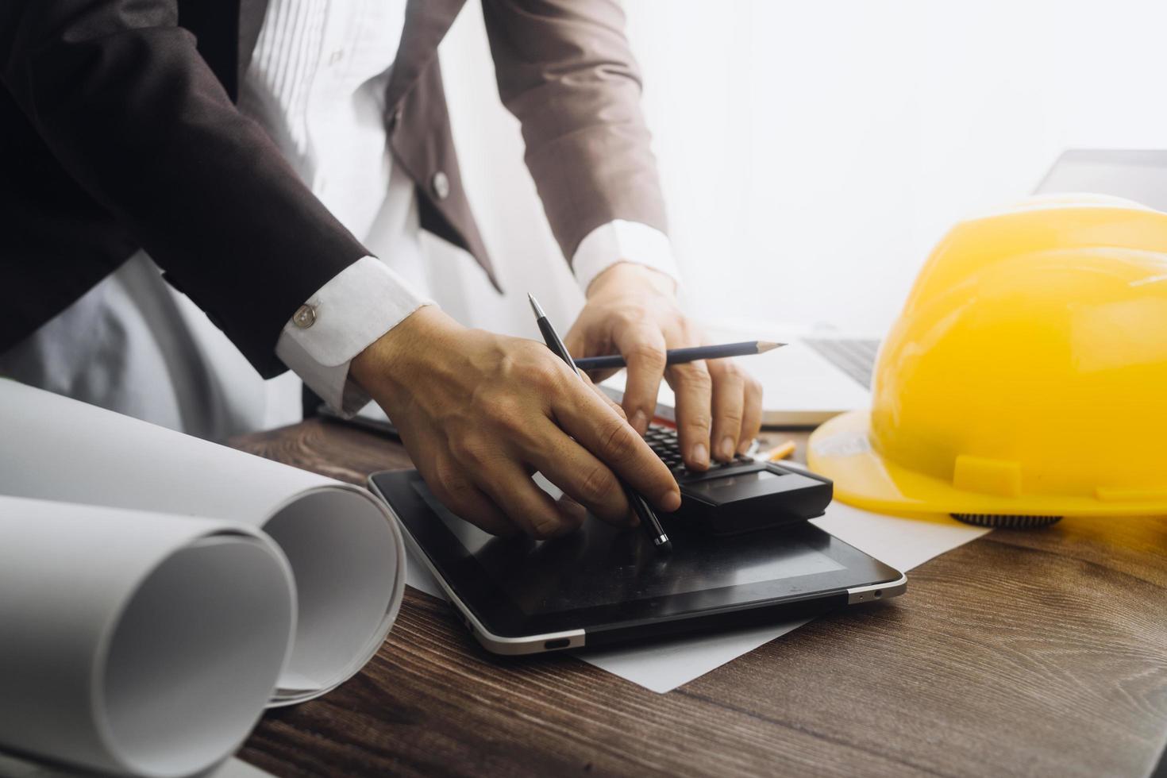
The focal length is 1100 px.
Measure the straight-line distance from the black tablet at column 625, row 578 to the black pen at column 629, row 492. Report lengths in cm. -> 4.8 centimeters
I'm curious how long the black tablet is. Report lengths in cm. -> 21.4 centimeters
